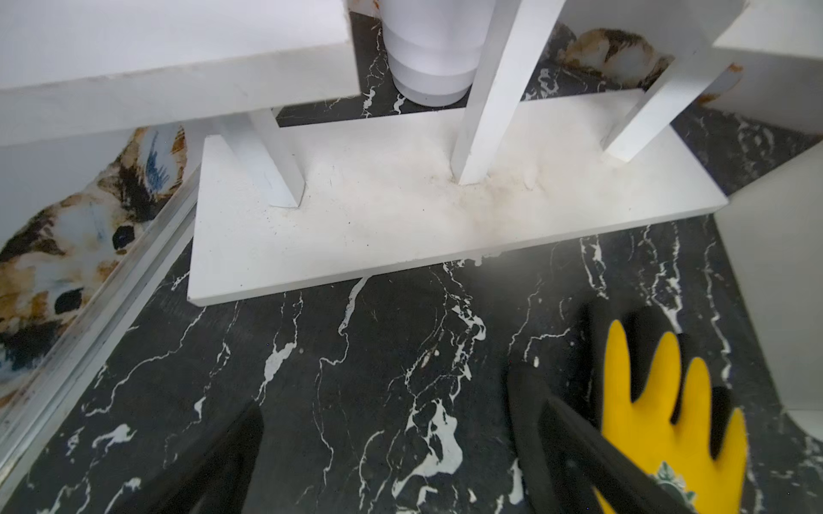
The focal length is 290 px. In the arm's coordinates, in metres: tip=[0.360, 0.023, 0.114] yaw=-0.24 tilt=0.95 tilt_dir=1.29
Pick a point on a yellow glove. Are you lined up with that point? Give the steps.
Yellow glove: pixel (667, 448)
Where the gripper would land if it went straight down: (396, 414)
Offset right in the picture ≈ 0.159 m
Offset up in the picture ≈ -0.018 m
Picture right, in the arm's axes = (cos(yaw), sin(yaw)) = (cos(-0.24), sin(-0.24)) = (0.971, -0.238)
Picture up, in the arm's axes = (-sin(yaw), cos(yaw)) = (0.238, 0.971)
Move = offset right × picture right + offset up × picture up = 0.159 × (0.971, -0.238) + (-0.018) × (0.238, 0.971) = (0.150, -0.055) m
Goal = tip + move = (0.360, 0.023) + (0.150, -0.055) = (0.510, -0.032) m
Distance to move = √(0.150² + (-0.055)²) = 0.160 m
Lined up (within 0.02 m)? 0.160 ≥ 0.02, so no
